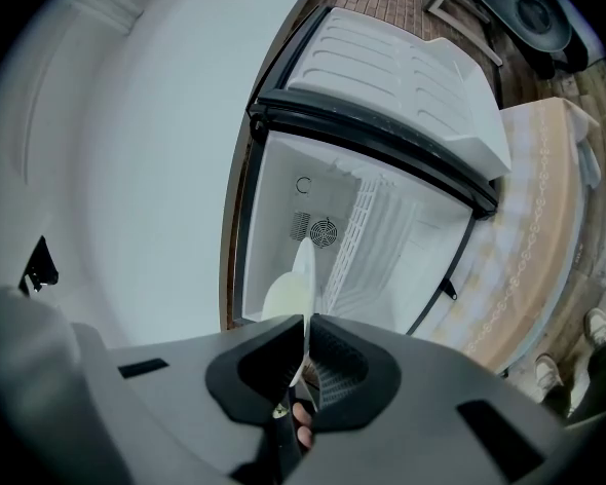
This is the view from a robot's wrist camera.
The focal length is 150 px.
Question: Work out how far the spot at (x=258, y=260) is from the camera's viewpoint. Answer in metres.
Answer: Depth: 0.329 m.

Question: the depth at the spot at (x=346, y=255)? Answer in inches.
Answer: About 13.9 in.

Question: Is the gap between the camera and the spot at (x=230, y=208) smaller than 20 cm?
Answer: No

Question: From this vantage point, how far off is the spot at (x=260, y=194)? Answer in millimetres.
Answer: That's 238 mm.

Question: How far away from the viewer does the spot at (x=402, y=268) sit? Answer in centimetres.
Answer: The depth is 41.7 cm.

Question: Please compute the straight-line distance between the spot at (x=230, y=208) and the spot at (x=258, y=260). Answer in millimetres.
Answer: It comes to 366 mm.

